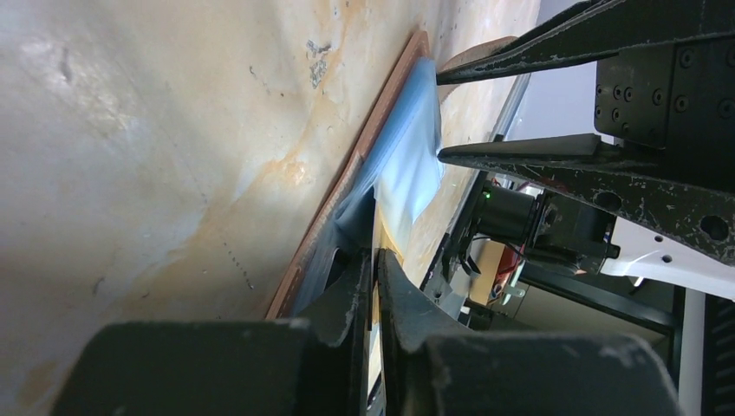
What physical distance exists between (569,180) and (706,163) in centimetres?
4.1

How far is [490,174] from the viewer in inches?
18.27

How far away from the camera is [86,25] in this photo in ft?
0.159

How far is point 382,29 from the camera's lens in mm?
121

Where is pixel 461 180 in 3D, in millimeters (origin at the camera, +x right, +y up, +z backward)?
(84, 26, -359)

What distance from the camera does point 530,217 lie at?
415 millimetres

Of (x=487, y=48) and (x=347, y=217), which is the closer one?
(x=347, y=217)

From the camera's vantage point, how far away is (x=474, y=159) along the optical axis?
0.172 m

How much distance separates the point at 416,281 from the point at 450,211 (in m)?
0.078

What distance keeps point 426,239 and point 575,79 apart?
49.1 centimetres

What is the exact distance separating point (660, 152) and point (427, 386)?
0.504 feet

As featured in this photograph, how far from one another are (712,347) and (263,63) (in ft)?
13.760

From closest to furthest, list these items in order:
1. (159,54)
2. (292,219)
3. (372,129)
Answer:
(159,54)
(292,219)
(372,129)

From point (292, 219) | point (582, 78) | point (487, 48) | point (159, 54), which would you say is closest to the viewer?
point (159, 54)

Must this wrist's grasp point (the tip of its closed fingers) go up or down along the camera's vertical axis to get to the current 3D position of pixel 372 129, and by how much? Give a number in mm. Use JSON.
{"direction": "up", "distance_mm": 47}

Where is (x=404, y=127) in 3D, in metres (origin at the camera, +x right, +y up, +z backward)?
(0.012, 0.031, -0.146)

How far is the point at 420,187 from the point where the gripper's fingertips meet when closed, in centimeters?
5.6

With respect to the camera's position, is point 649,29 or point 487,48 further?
point 487,48

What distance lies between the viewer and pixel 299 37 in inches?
3.40

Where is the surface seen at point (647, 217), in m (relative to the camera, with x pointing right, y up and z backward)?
(0.094, -0.003, -0.128)

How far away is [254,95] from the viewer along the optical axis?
0.262 feet

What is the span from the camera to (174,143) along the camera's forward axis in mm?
66

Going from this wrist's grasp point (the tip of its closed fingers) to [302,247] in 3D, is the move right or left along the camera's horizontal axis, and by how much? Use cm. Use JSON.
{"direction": "left", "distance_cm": 2.2}

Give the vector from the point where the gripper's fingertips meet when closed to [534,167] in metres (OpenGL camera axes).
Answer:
(0.066, 0.036, -0.005)

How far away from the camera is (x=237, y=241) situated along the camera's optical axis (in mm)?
90

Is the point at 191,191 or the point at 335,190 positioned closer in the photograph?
the point at 191,191

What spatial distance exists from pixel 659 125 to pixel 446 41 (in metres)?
0.098
